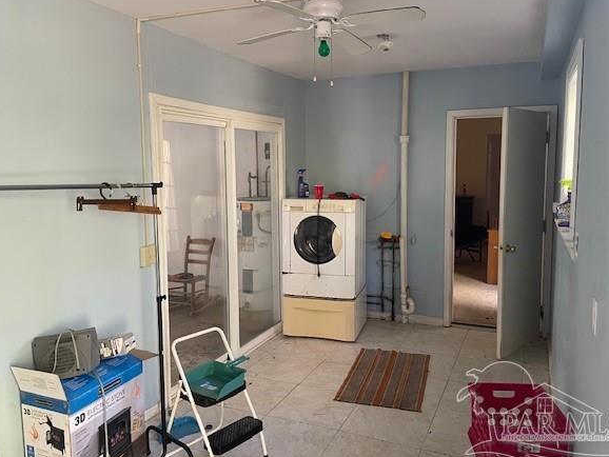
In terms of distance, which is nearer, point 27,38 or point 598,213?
point 598,213

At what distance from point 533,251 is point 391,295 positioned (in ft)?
4.79

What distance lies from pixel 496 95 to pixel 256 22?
258 cm

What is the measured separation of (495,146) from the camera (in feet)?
26.7

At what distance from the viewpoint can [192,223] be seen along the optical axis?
12.2 ft

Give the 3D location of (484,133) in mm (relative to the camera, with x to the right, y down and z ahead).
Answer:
(3020, -1603, 8412)

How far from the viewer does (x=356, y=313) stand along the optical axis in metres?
4.66

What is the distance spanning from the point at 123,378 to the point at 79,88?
59.7 inches

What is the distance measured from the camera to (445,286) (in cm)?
501

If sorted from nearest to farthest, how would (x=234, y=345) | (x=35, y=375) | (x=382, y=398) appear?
(x=35, y=375)
(x=382, y=398)
(x=234, y=345)

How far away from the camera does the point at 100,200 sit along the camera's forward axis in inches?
99.8

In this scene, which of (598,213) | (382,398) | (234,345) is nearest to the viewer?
(598,213)

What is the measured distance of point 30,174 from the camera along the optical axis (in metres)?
2.38

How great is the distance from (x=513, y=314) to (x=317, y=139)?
102 inches

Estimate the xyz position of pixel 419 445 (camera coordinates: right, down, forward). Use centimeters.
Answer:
(67, 126, 293)

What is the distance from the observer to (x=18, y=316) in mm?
2350

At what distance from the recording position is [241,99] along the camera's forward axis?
4150 mm

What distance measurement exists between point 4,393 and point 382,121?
3.98 metres

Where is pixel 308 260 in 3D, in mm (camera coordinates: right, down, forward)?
(34, 296, 4644)

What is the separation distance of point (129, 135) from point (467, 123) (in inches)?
268

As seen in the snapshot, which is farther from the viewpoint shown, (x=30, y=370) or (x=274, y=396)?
(x=274, y=396)

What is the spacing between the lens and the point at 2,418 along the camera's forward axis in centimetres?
230

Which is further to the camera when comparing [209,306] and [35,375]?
[209,306]
